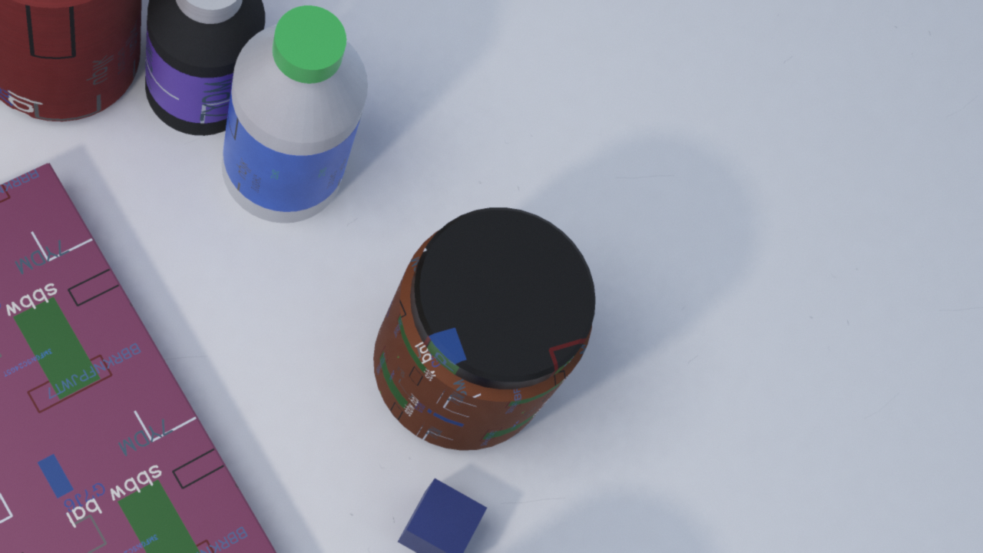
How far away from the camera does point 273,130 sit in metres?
0.760

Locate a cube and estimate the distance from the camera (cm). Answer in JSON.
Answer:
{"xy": [442, 521], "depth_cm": 79.0}

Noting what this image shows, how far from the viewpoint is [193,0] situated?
0.762 metres

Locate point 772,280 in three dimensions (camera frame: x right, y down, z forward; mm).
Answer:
(143, 2, 893)

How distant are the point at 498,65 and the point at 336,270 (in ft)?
0.466

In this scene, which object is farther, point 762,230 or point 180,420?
point 762,230

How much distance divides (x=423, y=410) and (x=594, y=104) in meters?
0.208

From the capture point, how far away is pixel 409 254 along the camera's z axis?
859mm

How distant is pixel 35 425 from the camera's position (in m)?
0.766

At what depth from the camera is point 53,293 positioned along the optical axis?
787 millimetres

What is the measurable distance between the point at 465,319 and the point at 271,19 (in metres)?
0.235

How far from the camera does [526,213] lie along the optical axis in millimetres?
756

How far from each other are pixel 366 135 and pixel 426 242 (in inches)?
5.11

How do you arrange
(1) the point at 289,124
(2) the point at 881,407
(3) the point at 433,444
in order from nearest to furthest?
(1) the point at 289,124, (3) the point at 433,444, (2) the point at 881,407

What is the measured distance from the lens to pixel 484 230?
0.750 metres

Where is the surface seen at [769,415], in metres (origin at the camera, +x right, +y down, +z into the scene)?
(0.137, 0.069, 0.868)

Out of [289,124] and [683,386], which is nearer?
[289,124]

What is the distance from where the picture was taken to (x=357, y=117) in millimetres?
772
